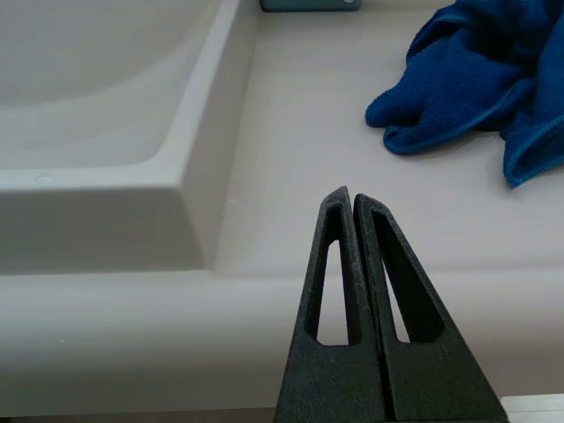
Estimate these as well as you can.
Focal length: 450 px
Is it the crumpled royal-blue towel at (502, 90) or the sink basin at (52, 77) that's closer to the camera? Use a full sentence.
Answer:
Of the two, the crumpled royal-blue towel at (502, 90) and the sink basin at (52, 77), the one nearest the camera is the crumpled royal-blue towel.
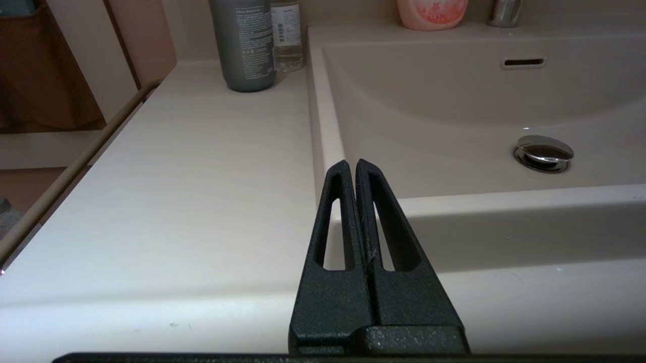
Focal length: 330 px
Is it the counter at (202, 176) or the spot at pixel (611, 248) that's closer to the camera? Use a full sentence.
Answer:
Of the two, the counter at (202, 176) and the spot at pixel (611, 248), the one nearest the camera is the spot at pixel (611, 248).
